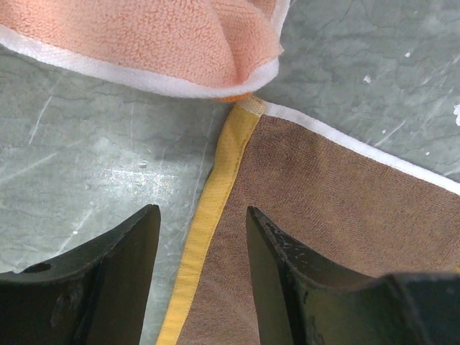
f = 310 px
fingertip proximity the cloth at pixel (182, 48) or the yellow hem = The yellow hem
